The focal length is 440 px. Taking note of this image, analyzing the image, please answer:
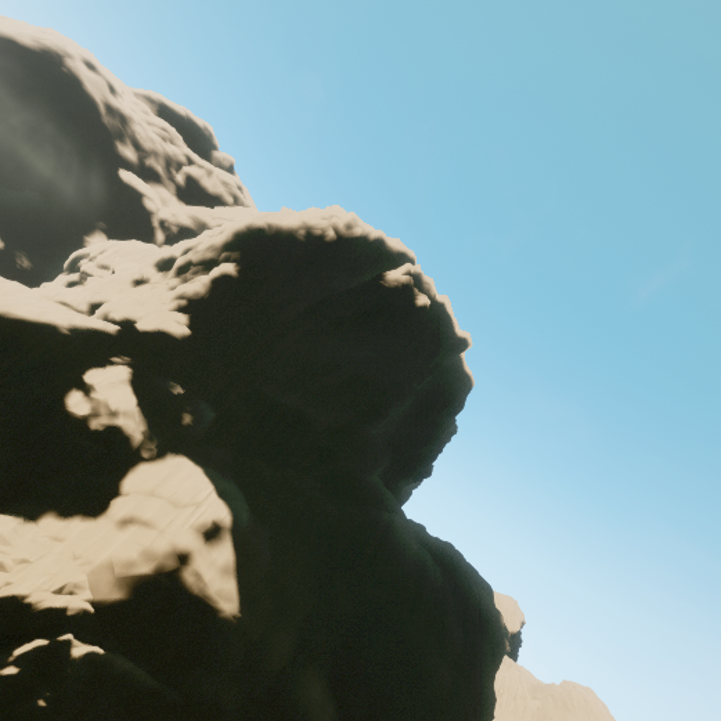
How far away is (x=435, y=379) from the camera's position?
47424 millimetres

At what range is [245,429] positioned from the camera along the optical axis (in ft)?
114

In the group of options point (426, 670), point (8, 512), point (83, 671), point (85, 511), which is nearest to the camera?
point (83, 671)

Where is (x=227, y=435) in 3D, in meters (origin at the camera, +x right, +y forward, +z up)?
(-10.03, 32.88, -5.65)

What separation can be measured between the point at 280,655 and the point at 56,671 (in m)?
13.2

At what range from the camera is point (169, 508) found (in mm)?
23803

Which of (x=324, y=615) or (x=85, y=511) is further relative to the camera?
(x=324, y=615)

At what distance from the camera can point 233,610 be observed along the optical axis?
78.0 feet

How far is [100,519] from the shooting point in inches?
874

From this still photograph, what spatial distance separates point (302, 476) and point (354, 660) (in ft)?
46.2

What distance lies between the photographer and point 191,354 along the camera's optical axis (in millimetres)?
31260

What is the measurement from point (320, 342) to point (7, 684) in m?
25.9

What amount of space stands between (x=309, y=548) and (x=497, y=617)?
19.8 m

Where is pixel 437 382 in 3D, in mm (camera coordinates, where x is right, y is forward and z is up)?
(8303, 47818, -2445)

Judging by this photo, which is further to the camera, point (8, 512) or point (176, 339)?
point (176, 339)

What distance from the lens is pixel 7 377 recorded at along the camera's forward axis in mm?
23445

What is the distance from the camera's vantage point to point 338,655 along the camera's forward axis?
103ft

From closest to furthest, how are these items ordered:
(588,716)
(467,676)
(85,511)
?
(85,511) → (467,676) → (588,716)

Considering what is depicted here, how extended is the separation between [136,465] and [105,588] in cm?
669

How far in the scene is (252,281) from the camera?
32.7 metres

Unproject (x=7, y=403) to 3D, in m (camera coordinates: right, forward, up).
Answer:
(-18.57, 22.85, -2.27)

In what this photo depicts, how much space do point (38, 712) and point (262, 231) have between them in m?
29.7

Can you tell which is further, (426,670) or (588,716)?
(588,716)
